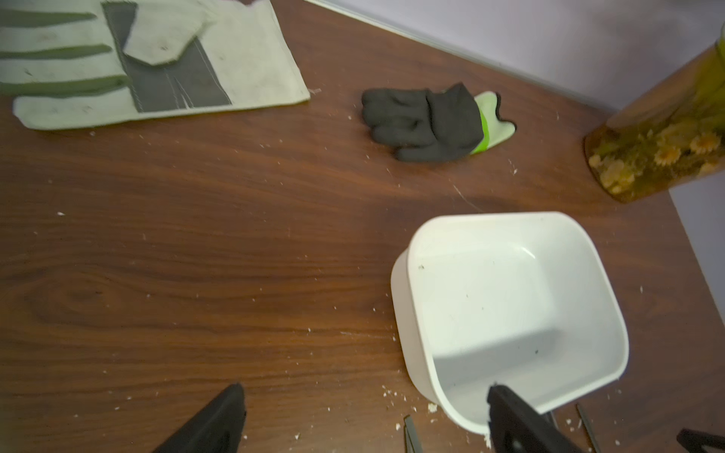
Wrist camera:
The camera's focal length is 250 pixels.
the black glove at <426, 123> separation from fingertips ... 313 mm
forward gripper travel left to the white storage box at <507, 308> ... 174 mm
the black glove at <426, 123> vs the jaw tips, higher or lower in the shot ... higher
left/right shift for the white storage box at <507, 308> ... right by 170 mm
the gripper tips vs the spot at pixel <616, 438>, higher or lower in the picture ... higher
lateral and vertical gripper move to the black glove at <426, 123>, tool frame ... right by 82 mm, up by 72 mm
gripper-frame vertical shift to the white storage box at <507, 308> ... down by 110 mm
